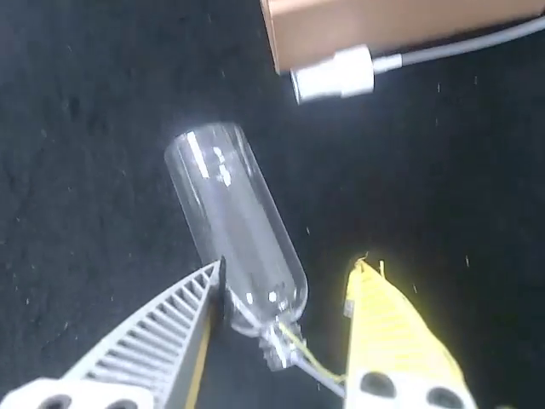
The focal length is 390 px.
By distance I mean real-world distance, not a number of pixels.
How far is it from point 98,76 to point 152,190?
0.324ft

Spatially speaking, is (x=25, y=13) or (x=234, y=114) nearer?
(x=234, y=114)

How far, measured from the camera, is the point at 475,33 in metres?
0.225

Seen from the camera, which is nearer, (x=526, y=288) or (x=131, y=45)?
(x=526, y=288)

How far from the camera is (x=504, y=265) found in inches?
7.55

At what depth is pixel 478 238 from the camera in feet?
0.645

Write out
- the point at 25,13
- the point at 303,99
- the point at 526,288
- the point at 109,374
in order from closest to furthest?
the point at 109,374
the point at 526,288
the point at 303,99
the point at 25,13

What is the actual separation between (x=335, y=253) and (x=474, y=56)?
0.141m

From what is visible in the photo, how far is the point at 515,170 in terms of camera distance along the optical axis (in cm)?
20.3

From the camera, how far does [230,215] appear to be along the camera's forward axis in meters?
0.194

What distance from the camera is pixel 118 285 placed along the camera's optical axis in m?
0.223

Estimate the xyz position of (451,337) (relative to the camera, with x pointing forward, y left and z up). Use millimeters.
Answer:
(187, -91, -66)

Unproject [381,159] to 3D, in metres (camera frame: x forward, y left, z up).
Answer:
(0.215, -0.066, 0.022)

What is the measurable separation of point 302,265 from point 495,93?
0.144 m

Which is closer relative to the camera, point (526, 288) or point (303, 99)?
point (526, 288)

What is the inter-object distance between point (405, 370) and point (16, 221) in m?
0.250

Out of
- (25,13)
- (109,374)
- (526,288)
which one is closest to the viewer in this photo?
(109,374)

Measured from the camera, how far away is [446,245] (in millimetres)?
198

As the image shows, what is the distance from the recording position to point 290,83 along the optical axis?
0.240 meters

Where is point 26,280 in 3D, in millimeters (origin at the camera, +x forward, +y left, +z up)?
(233, 142, -48)

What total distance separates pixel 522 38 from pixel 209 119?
0.623ft

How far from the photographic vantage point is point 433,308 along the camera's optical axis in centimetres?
19.2

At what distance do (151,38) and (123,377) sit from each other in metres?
0.249
